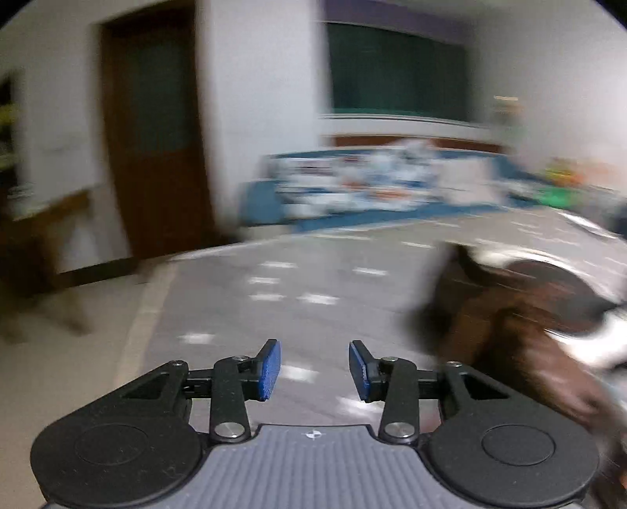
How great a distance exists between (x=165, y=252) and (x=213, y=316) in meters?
2.236

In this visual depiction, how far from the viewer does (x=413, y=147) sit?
183.9 centimetres

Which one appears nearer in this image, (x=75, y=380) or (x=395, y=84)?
(x=75, y=380)

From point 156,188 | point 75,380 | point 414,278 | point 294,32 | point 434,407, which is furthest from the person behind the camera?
point 156,188

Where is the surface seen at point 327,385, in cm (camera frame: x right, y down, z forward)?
(1.1, 9.5, 23.9)

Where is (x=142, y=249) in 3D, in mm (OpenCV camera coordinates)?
(-1403, -218, 2080)

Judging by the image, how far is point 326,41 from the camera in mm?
2088

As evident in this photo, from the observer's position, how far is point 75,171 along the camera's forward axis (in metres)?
1.536

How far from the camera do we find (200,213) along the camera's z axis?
86.08 inches

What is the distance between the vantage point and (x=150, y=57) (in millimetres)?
1495

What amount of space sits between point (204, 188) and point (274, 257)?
193.0 centimetres

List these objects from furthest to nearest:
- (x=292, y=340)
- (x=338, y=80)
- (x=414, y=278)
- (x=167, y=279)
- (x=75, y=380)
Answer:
(x=338, y=80) → (x=75, y=380) → (x=167, y=279) → (x=414, y=278) → (x=292, y=340)

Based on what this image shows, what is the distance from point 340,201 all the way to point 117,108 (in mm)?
1828

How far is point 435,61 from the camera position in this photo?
2328 millimetres

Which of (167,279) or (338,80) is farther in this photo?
(338,80)

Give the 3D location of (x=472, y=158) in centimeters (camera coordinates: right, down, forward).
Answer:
(126.0, -93.5, 193.6)

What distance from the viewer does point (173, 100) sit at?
1.738 metres

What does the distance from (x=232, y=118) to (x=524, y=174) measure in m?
2.625

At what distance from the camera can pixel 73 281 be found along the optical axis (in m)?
1.870

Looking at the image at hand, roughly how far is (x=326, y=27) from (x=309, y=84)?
1.080 metres

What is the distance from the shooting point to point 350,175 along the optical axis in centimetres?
180.5

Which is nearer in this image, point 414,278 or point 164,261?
point 414,278

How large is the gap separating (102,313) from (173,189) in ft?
3.613
